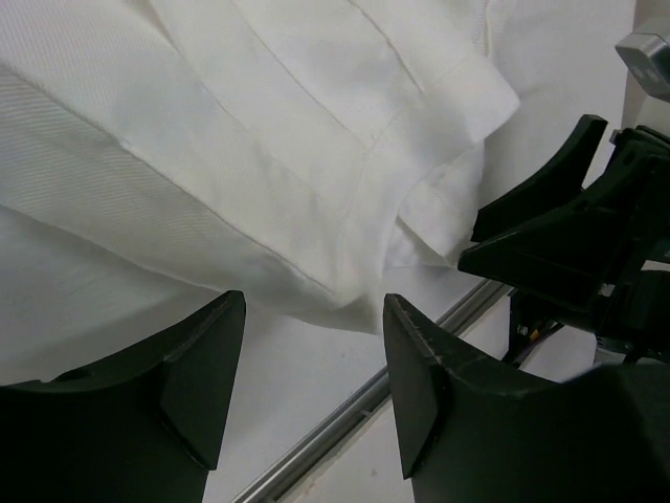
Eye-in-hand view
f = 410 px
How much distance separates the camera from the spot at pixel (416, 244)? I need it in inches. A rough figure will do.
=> Approximately 12 inches.
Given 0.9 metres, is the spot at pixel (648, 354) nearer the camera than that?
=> Yep
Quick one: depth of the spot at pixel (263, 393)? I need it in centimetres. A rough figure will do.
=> Estimated at 23 centimetres.
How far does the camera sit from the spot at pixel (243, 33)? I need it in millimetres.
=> Maybe 149 millimetres.
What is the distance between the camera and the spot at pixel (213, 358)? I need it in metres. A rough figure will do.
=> About 0.11 metres.
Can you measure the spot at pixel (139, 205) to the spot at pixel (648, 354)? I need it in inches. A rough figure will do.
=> Best guess: 18 inches.
